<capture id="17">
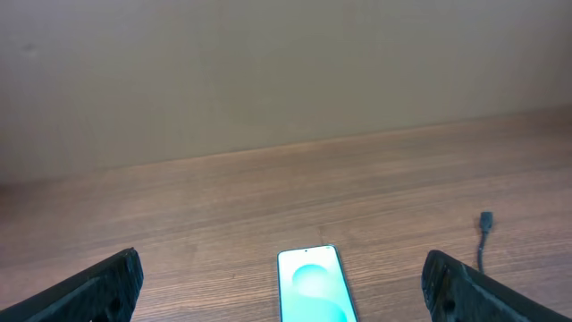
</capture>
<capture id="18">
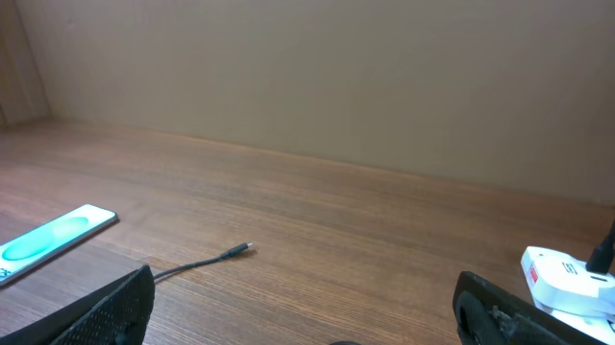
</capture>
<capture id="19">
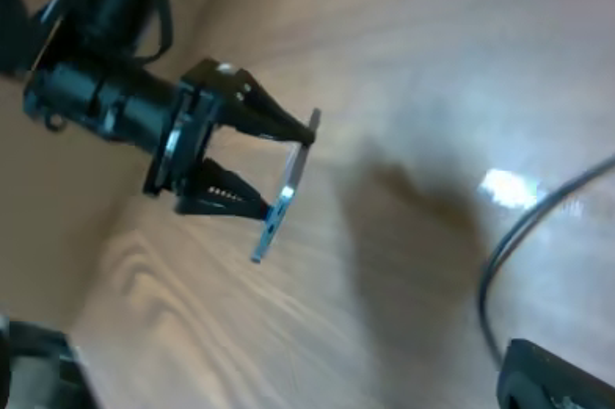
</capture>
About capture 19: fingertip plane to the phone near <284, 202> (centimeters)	22.0
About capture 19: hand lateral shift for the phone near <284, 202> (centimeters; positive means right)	+1.7
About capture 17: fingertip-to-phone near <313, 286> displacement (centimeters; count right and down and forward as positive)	[+2.8, +17.3, +13.9]
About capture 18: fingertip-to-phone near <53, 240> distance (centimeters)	42.2
